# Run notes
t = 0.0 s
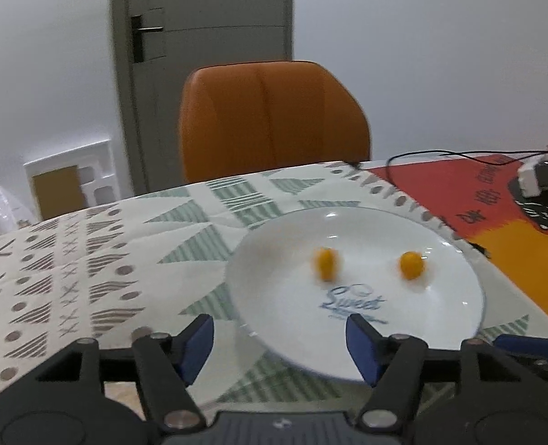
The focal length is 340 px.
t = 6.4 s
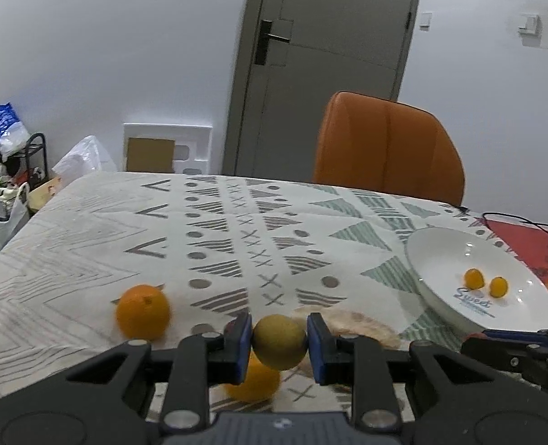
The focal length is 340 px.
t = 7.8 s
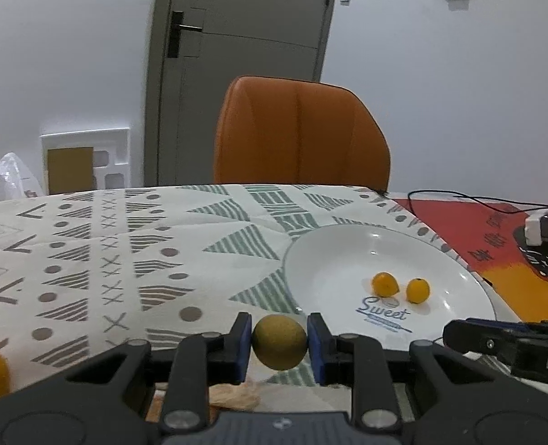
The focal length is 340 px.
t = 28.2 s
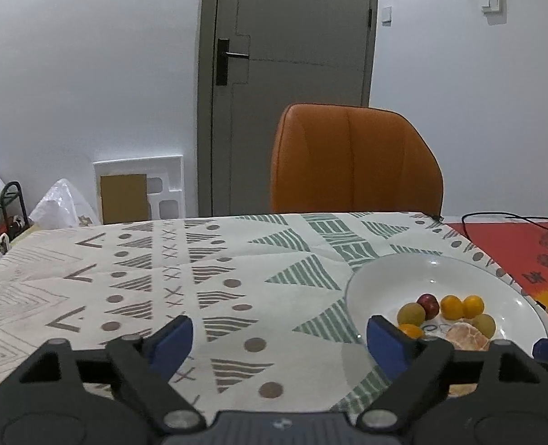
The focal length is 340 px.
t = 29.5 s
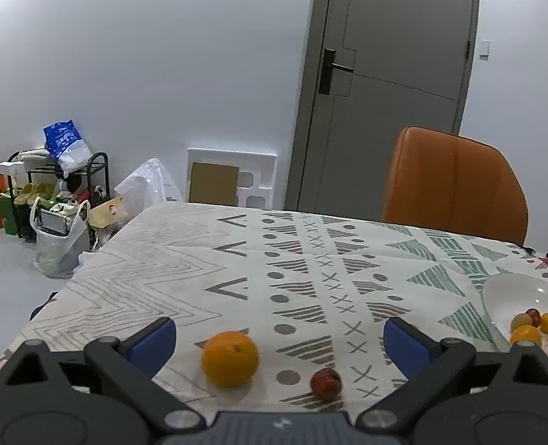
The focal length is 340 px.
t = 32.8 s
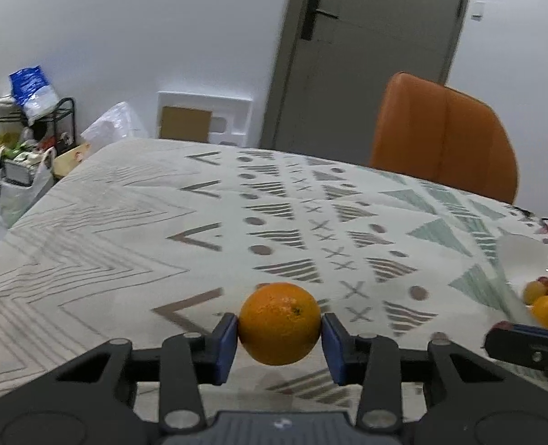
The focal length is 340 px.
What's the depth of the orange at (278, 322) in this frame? 0.130 m
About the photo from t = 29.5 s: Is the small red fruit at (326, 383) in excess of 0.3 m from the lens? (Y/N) N
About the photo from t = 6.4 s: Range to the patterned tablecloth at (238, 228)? 0.393 m
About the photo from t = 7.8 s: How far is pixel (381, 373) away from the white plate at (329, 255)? 0.262 m
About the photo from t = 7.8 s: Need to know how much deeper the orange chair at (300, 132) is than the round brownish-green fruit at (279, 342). 0.687 m
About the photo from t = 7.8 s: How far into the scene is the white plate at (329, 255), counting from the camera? 0.337 m
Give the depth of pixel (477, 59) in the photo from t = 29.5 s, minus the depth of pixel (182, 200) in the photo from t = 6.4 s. 0.961 m
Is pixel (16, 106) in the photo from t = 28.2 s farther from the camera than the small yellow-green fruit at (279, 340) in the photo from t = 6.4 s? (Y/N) Y
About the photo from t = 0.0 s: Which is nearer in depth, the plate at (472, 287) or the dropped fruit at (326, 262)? The plate
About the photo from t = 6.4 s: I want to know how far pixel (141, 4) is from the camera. 1.281 m
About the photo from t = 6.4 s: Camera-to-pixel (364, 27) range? 1.504 m
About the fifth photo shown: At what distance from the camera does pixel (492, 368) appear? 0.076 m
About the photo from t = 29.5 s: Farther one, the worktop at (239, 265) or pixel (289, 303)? The worktop at (239, 265)
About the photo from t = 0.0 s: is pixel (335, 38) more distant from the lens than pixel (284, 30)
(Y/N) N
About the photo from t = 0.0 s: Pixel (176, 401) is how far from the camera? 0.063 m
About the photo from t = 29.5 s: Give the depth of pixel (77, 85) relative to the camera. 1.520 m
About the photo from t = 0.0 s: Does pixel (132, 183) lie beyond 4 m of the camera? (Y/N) N
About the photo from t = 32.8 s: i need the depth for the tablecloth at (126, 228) 0.261 m
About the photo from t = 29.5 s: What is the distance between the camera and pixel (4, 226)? 1.697 m
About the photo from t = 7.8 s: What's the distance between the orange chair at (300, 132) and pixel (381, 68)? 0.714 m
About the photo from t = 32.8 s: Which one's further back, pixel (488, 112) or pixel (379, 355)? Pixel (488, 112)
